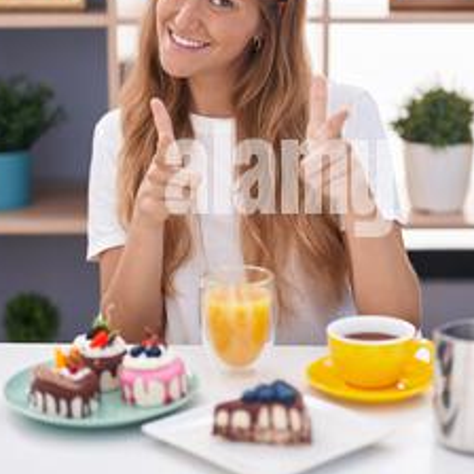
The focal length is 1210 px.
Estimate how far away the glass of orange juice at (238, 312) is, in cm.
153.9
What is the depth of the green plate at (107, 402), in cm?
141.6
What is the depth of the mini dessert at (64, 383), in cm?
140.1
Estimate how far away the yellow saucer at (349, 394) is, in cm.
151.5
